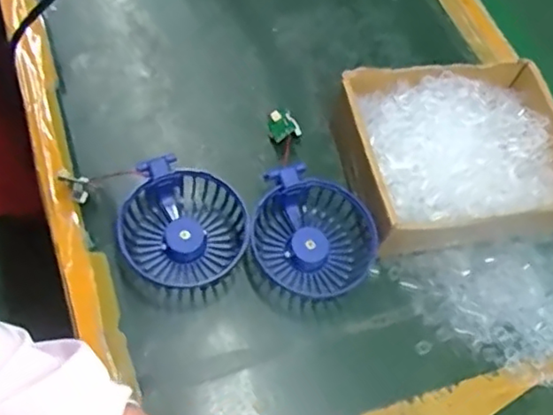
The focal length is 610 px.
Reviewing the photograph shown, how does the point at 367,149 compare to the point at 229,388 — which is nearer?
the point at 229,388

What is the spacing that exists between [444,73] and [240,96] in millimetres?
166

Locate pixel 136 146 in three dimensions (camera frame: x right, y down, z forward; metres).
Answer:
(-0.114, -0.050, 0.496)

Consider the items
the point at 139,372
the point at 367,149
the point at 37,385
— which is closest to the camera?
the point at 37,385

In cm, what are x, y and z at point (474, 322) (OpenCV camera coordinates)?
(14.1, 8.2, 44.4)

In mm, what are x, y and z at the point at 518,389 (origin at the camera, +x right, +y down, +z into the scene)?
(168, 126, 432)

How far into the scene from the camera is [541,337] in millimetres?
441

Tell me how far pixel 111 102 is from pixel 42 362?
0.242 m

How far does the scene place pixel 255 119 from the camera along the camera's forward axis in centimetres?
50.6

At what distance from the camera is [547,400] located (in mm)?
432

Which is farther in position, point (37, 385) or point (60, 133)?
point (60, 133)

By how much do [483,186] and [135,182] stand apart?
0.252 m

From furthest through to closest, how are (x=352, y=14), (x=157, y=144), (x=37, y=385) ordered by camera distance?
(x=352, y=14) > (x=157, y=144) > (x=37, y=385)

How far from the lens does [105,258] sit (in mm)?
436

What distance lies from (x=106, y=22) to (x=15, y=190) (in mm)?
634

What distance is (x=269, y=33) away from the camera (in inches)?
21.79

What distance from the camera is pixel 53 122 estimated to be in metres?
0.489

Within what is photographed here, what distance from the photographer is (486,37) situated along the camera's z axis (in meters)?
0.583

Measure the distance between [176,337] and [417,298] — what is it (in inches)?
6.95

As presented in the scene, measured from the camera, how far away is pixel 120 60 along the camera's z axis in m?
0.526

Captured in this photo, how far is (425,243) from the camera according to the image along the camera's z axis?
0.469m

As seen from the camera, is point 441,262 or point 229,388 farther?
point 441,262

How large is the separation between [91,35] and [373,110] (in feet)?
0.856
